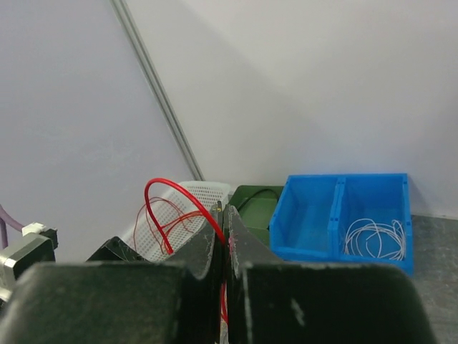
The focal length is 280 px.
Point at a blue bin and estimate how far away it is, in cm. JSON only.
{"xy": [318, 207], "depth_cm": 84.1}
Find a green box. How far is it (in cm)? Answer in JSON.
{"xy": [256, 213], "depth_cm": 91.6}
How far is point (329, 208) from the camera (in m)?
0.823
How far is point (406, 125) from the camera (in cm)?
62.5
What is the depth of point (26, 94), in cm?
65.7
